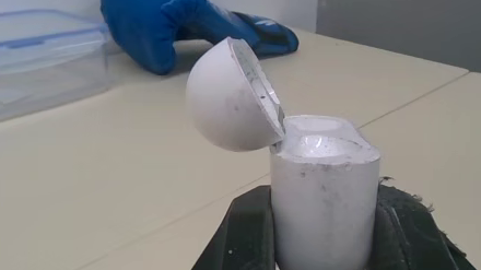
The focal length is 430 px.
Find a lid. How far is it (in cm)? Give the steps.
Pixel: (235, 110)
Edges: (207, 53), (255, 149)
Size in the image = √((255 - 207)² + (149 - 53)²) = 107 px
Real size ≈ 1.9 cm
Distance from the camera = focal length × real size / size in the image = 430 × 1.9 / 107 = 7.6 cm
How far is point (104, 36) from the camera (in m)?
0.472
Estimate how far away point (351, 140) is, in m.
0.077
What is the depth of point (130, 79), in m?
0.537
